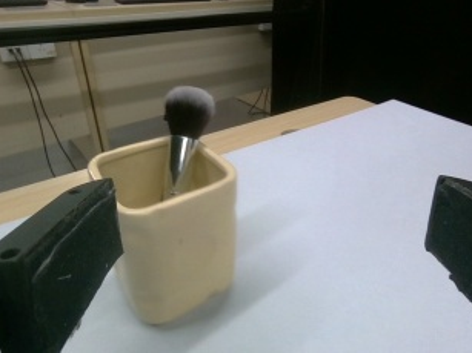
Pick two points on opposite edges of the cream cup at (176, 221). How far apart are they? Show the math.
True span ≈ 12.7 cm
Endpoints: (153, 139), (200, 303)
Apparent span = √((200 − 153)² + (303 − 139)²) = 171 px
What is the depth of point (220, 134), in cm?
55.6
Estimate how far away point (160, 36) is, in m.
1.429
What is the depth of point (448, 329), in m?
0.244
